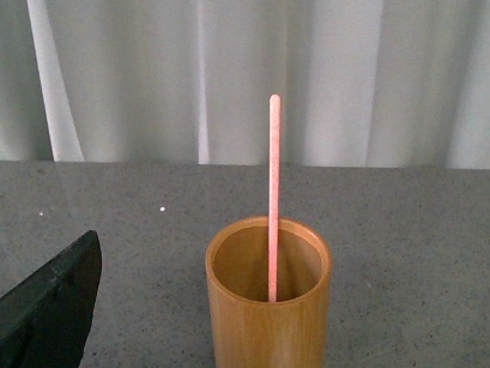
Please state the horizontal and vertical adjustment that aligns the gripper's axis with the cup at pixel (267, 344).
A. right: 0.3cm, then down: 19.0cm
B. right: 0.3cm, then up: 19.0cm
A
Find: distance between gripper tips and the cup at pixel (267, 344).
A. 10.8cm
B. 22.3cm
B
